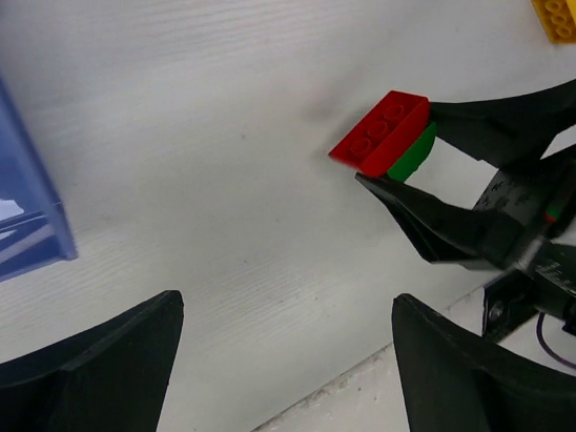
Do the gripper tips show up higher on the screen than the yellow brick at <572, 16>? no
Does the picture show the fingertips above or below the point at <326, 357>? above
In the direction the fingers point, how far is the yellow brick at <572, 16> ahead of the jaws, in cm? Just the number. 30.3
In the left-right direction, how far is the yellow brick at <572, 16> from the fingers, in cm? 24.0 right
